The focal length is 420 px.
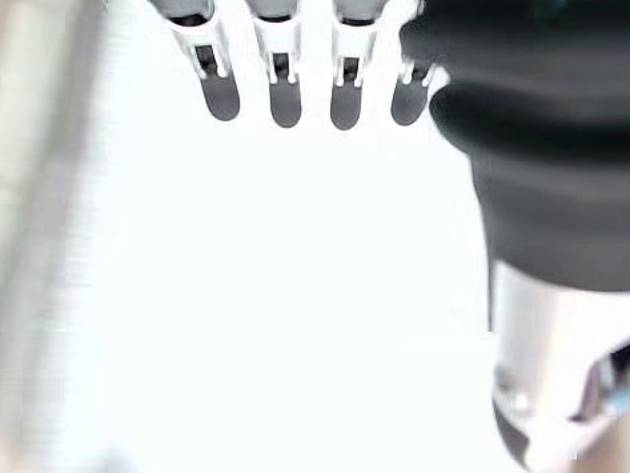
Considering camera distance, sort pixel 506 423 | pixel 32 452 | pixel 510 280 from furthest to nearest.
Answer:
pixel 32 452, pixel 506 423, pixel 510 280

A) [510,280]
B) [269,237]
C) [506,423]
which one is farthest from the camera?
[269,237]

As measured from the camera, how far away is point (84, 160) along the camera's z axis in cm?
35.9

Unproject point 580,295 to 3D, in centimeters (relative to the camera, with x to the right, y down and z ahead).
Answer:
(6.2, 1.4, 9.5)

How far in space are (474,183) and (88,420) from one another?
1.035 feet

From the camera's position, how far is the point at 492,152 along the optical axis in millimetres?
77

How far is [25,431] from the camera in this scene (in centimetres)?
29.4

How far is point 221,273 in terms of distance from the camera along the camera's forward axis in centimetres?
37.2

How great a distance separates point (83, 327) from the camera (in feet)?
1.032

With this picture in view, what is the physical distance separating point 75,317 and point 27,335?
0.134 ft

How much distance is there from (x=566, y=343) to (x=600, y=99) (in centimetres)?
7.3

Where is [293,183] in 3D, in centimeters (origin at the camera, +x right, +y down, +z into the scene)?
(-2.3, -5.8, 45.3)

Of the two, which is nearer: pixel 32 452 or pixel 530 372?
pixel 530 372

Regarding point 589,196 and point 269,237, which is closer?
point 589,196

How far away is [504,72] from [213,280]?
331mm

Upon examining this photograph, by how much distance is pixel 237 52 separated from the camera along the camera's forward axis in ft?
1.463

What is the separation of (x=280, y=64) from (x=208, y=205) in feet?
0.815

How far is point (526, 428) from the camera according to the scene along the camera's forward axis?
5.57 inches

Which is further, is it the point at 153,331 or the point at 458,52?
the point at 153,331

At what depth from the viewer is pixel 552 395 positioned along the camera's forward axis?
0.410 feet

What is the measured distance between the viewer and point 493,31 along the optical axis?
0.202ft

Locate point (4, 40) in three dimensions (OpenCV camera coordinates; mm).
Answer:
(-315, -199, 442)

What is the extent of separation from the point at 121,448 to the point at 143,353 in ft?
0.214
